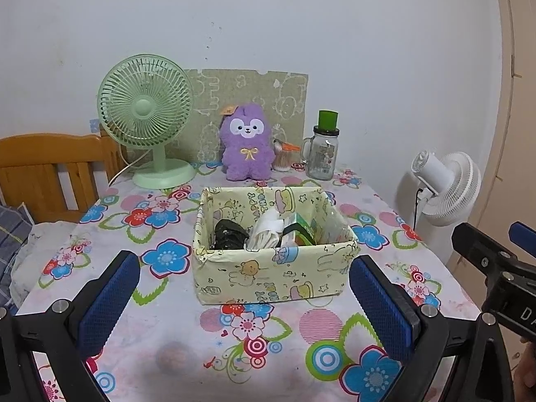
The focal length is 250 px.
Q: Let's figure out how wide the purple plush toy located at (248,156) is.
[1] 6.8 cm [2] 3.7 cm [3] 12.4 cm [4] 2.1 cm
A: 3
